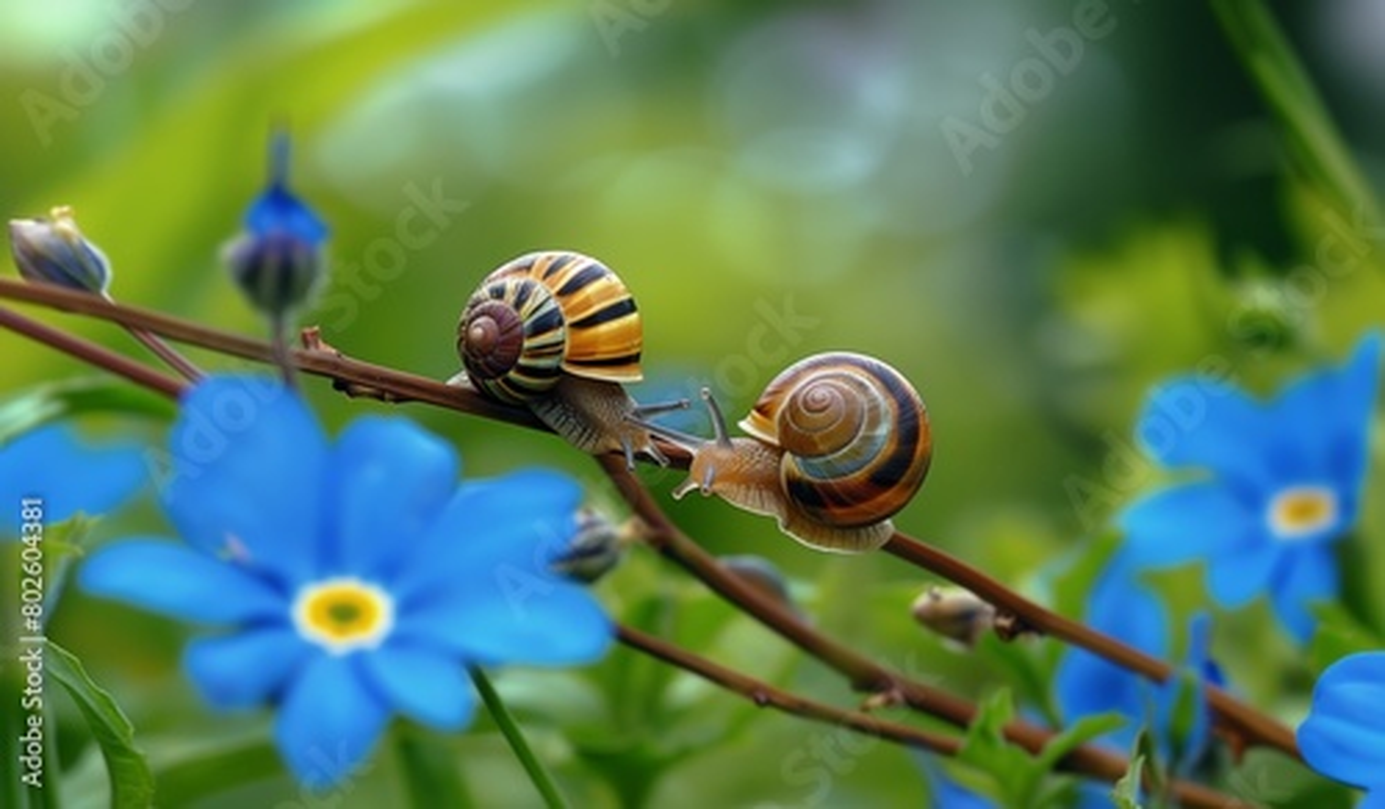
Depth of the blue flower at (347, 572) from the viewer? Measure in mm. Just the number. 361
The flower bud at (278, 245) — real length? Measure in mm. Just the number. 19
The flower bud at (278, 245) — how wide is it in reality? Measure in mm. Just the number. 9
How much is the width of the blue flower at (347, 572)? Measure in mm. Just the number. 53
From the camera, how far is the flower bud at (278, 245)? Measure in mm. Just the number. 347
